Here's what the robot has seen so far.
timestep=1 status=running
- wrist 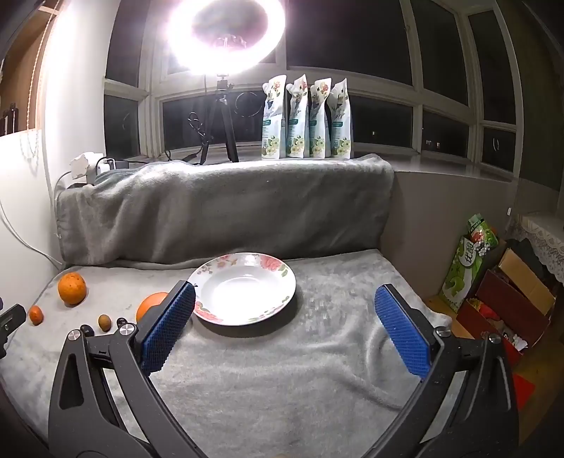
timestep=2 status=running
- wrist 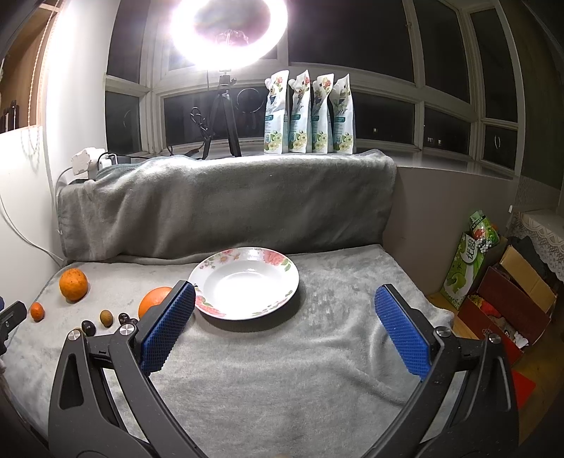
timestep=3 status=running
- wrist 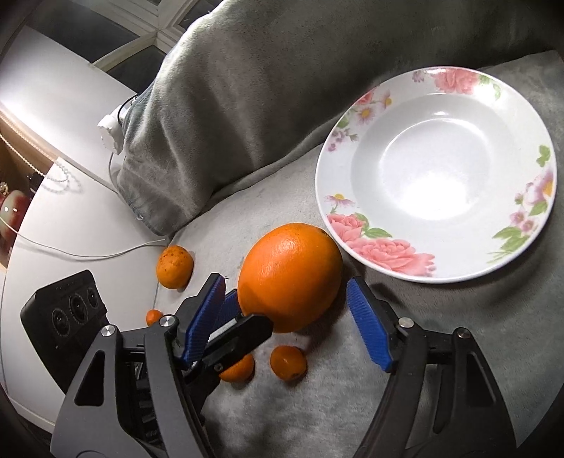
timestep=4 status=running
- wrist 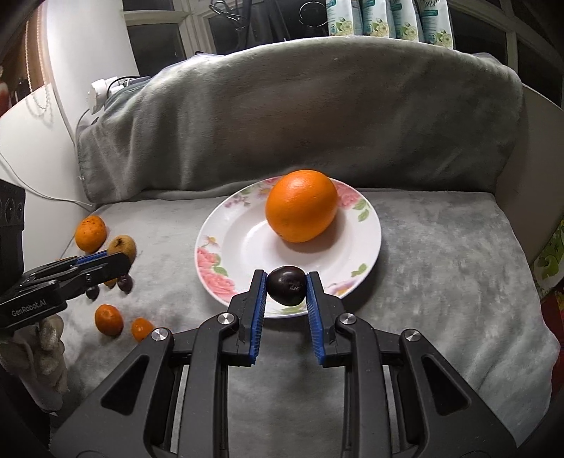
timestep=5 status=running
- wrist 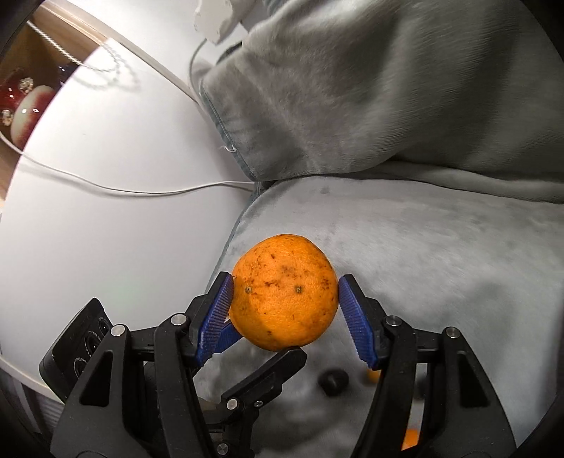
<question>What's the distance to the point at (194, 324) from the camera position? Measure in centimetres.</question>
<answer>7.1</answer>
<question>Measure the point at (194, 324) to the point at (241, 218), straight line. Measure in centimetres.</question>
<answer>28.4</answer>
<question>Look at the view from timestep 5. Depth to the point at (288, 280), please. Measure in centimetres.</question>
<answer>10.7</answer>
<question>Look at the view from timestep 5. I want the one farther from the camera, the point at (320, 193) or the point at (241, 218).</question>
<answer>point at (241, 218)</answer>
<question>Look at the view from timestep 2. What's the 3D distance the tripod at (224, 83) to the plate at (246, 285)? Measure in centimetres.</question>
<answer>43.2</answer>
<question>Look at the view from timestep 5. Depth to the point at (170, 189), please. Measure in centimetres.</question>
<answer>28.6</answer>
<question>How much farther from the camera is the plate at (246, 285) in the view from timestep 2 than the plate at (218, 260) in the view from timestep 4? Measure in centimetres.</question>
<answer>14.8</answer>
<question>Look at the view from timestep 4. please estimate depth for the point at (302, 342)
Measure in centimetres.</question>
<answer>14.8</answer>
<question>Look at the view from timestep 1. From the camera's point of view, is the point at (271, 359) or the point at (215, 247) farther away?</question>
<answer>point at (215, 247)</answer>
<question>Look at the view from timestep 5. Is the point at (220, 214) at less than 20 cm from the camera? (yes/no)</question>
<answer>No</answer>
